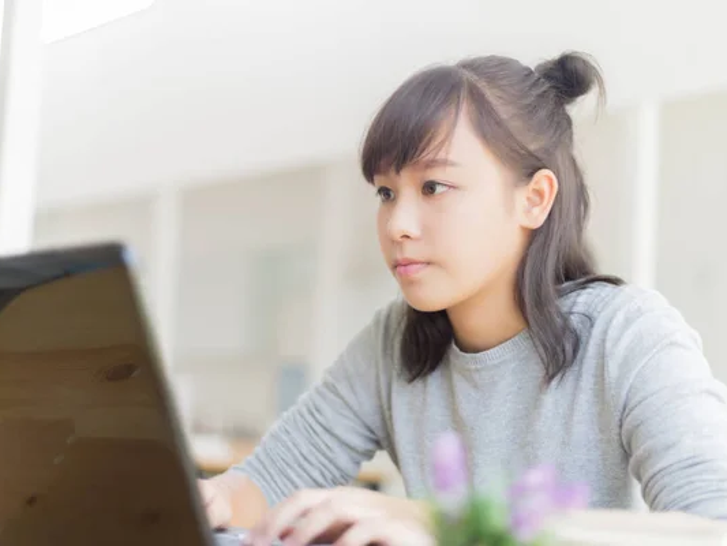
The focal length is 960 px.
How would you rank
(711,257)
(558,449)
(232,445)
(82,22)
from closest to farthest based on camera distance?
(558,449) < (82,22) < (711,257) < (232,445)

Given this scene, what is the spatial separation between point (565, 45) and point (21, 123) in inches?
97.8

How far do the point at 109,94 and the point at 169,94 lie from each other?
0.96 feet

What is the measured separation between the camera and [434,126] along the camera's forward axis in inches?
46.8

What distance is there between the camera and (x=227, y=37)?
3.82 meters

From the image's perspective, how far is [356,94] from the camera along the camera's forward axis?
15.6ft

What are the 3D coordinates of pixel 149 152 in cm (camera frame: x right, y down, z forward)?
(-130, -74, 583)

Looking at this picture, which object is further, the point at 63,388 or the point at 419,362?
the point at 419,362

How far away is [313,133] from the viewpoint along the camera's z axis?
17.3ft

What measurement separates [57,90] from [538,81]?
3.15 m

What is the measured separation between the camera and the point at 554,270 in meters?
1.32

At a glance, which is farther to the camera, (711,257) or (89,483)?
(711,257)

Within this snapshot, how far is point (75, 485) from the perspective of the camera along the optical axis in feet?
2.34

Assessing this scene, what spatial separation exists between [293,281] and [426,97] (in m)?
5.04

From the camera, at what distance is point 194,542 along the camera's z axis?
0.61 metres

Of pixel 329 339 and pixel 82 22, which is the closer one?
pixel 82 22

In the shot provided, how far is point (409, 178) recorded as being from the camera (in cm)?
119

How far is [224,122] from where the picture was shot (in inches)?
203

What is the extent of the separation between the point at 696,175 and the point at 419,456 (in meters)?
3.01

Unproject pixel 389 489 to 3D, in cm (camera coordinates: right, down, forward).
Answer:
(14, 119, 529)

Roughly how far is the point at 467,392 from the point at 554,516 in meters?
0.95

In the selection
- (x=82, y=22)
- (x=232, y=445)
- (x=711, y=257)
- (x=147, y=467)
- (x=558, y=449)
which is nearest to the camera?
(x=147, y=467)

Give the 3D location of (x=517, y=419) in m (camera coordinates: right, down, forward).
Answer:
(0.21, 0.20, 1.31)
